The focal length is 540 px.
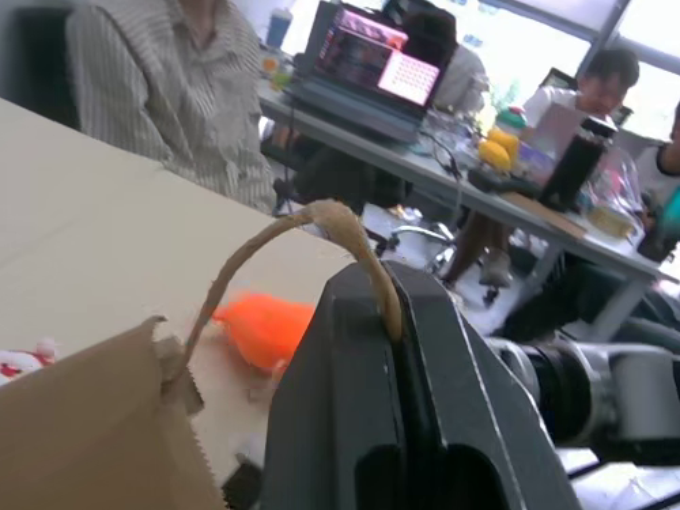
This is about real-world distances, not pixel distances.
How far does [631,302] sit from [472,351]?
1211 millimetres

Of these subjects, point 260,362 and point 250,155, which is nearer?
point 260,362

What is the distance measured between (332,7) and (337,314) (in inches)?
55.18

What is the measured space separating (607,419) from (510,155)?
106.4 cm

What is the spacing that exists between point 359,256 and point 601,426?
1.039 feet

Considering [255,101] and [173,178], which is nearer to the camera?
[173,178]

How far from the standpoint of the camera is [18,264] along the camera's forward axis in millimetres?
406

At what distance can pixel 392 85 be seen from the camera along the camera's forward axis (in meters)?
1.319

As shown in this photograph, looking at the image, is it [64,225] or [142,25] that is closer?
[64,225]

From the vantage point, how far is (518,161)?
1344 mm

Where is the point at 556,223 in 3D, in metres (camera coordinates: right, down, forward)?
(0.432, -0.063, 1.086)

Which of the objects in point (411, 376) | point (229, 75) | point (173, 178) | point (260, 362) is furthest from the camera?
point (229, 75)

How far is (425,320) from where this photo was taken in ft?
0.235

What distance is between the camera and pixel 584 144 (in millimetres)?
1081

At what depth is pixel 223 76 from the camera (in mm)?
979

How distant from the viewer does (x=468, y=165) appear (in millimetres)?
1248

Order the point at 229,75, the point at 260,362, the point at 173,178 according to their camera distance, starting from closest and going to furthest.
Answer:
the point at 260,362 → the point at 173,178 → the point at 229,75

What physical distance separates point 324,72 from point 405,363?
1.377 m

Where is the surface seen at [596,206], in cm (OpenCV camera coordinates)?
(53.3, -10.3, 113.5)

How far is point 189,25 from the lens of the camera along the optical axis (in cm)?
86.9

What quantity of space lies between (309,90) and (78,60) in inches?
23.32

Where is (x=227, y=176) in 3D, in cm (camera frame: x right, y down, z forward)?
(-21.6, -15.2, 101.8)

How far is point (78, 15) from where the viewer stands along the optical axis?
753 millimetres
